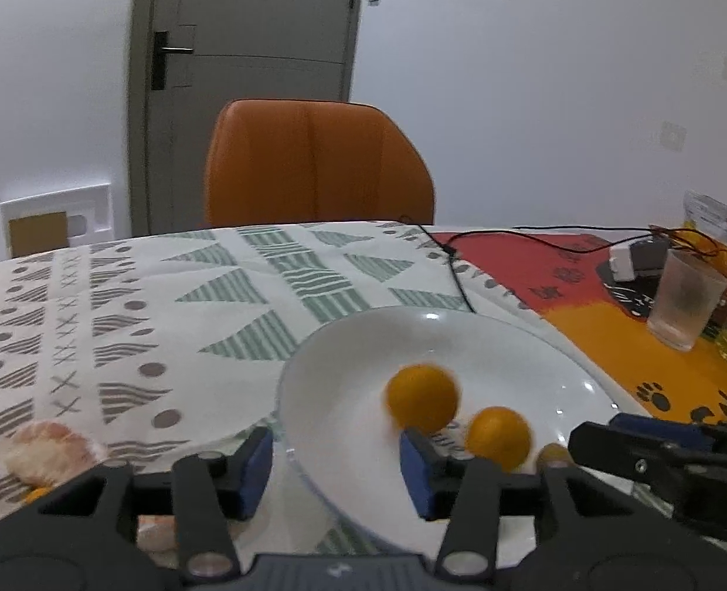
Distance of point (83, 216) from the lens?
(a) 137.0cm
(b) 63.3cm
-> (a)
What's the distance to the blurred orange @ (422, 398) from the camera position?
(a) 23.6cm
(b) 2.9cm
(c) 11.8cm
(d) 5.9cm
-> (a)
Distance, the orange chair @ (319, 164) to the white plate @ (519, 347)?
(a) 115.9cm
(b) 63.5cm
-> (b)
I need the actual distance from the blurred orange @ (422, 398) to point (637, 327), not the on-screen one.
(a) 37.0cm
(b) 52.0cm
-> (a)
Kindly provide the distance between point (230, 322) and the peeled fruit @ (48, 452).
(a) 32.9cm
(b) 17.7cm
-> (b)
In this image, is the white plate @ (519, 347) over 20cm away from the camera?
(a) No
(b) Yes
-> (b)
what's the real distance point (83, 216) to point (373, 100)
(a) 118.2cm
(b) 250.4cm
(c) 26.4cm
(d) 55.8cm
-> (a)
